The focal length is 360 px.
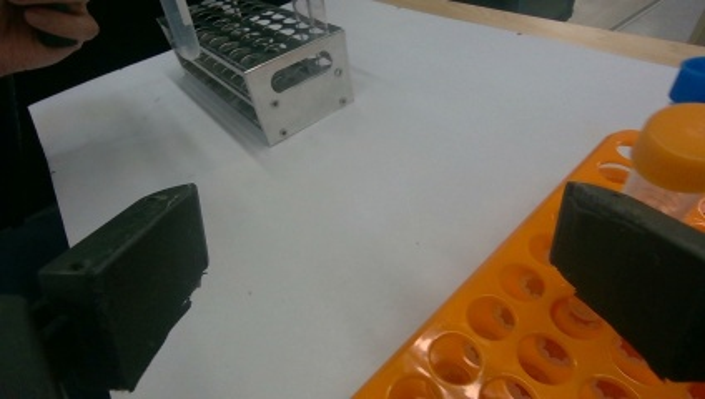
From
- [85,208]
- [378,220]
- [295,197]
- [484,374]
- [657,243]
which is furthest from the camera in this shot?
[85,208]

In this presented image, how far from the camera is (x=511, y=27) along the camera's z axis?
479 mm

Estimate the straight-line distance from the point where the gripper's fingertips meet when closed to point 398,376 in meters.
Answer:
0.061

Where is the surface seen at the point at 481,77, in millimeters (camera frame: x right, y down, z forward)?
(132, -126, 366)

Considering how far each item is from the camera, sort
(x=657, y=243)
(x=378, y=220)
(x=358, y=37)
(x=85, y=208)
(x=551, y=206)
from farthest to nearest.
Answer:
(x=358, y=37) → (x=85, y=208) → (x=378, y=220) → (x=551, y=206) → (x=657, y=243)

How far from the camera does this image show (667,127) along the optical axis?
0.284 feet

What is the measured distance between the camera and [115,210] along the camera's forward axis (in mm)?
302

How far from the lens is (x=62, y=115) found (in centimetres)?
44.4

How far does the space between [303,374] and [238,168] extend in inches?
7.59

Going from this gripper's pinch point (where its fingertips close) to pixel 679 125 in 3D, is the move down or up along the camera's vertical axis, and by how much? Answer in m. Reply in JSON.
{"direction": "up", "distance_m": 0.026}

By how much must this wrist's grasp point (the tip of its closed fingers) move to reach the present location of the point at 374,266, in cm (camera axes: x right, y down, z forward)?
(0.6, 3.3, 11.4)

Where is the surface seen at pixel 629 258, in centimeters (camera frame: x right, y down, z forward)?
(5.3, 1.1, 6.8)

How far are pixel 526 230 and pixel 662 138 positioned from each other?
0.294 ft

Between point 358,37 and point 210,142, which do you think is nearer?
point 210,142

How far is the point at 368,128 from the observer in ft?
1.089

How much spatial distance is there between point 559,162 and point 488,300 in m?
0.167

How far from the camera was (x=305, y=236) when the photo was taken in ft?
0.827

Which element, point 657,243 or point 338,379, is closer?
point 657,243

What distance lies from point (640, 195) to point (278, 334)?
0.583 feet

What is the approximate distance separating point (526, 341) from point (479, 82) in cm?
28.9

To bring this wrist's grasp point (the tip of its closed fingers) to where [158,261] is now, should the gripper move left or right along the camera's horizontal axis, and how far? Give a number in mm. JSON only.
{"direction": "left", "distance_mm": 46}

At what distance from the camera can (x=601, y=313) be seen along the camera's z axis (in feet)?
0.250

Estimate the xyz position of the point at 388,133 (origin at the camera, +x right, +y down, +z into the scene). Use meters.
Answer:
(0.033, -0.059, 0.322)

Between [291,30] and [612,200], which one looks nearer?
[612,200]

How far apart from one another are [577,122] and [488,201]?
0.122 m

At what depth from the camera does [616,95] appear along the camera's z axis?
1.023 feet

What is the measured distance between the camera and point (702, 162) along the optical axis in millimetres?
81
